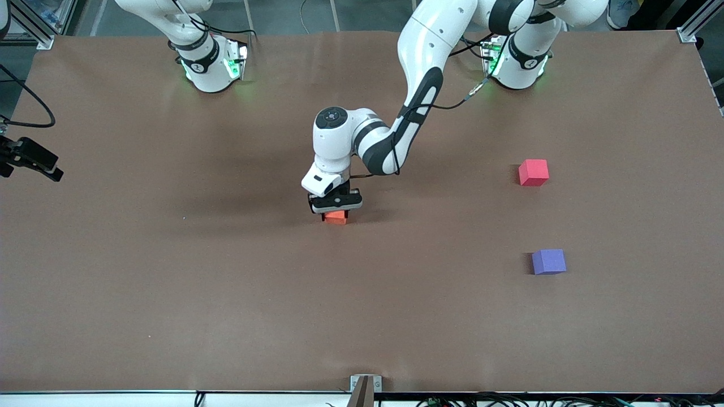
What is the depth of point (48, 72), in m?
1.33
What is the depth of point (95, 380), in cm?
97.4
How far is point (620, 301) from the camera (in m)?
1.02
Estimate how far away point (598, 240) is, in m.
1.09
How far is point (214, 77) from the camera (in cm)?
124.6
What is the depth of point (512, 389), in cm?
95.3
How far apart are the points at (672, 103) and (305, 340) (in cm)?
140.8
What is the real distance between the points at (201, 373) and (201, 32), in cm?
96.9
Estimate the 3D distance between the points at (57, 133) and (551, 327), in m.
1.64
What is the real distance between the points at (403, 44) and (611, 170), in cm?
83.4
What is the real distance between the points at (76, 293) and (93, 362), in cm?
20.5
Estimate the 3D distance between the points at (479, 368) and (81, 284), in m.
1.13
